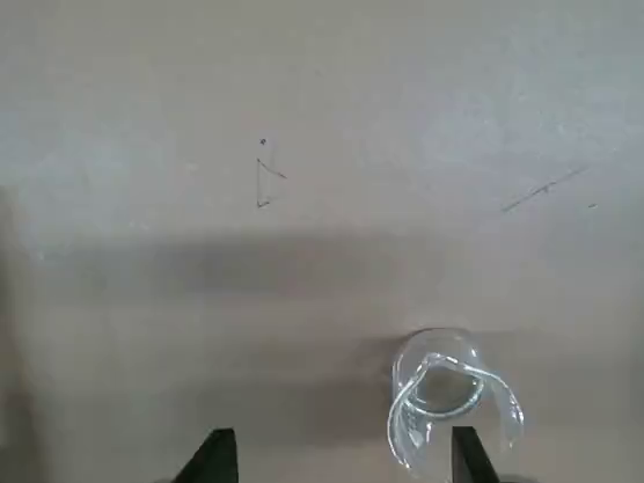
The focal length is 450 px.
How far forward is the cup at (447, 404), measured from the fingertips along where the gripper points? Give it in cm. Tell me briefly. The axial distance from the jaws to the cup at (447, 404) is 7.1 cm.
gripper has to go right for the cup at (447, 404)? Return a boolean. true
